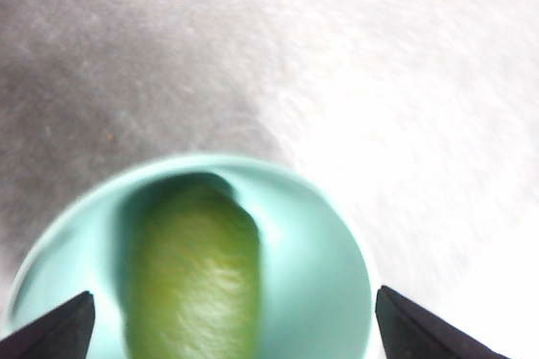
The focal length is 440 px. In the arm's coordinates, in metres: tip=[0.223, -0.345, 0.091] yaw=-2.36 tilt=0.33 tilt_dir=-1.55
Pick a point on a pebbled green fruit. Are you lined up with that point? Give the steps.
Pebbled green fruit: pixel (192, 296)
Where the gripper would land: (224, 276)
Gap right in the image: about -0.011 m
Gap up in the image: about -0.005 m
Image right, in the arm's axes = (cos(yaw), sin(yaw)) = (cos(-2.36), sin(-2.36)) = (-0.710, -0.704)
Image up, in the arm's axes = (-sin(yaw), cos(yaw)) = (0.704, -0.710)
Move = gap right * image right + gap up * image up = -0.011 * (-0.710, -0.704) + (-0.005) * (0.704, -0.710) = (0.004, 0.011) m
New position = tip + move = (0.223, -0.345) + (0.004, 0.011) = (0.227, -0.334) m
Distance to move = sqrt(0.004^2 + 0.011^2) = 0.012 m
Lined up (within 0.02 m)? 0.012 < 0.02, so yes
